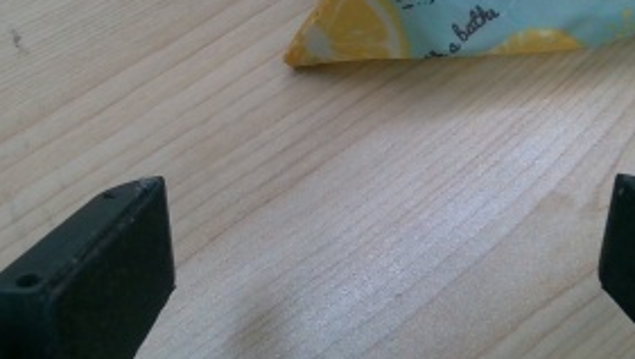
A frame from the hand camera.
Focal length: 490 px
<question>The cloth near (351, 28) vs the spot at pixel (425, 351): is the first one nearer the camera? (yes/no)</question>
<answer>no</answer>
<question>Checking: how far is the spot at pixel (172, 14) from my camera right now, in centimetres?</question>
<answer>about 18.2 cm</answer>
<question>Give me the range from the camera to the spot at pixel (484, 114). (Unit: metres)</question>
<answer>about 0.147 m</answer>
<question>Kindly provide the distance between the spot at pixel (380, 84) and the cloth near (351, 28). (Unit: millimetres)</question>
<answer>about 22 mm</answer>
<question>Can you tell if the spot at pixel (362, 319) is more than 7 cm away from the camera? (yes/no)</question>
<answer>yes</answer>
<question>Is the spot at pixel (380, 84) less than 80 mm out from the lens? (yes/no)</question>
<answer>no</answer>
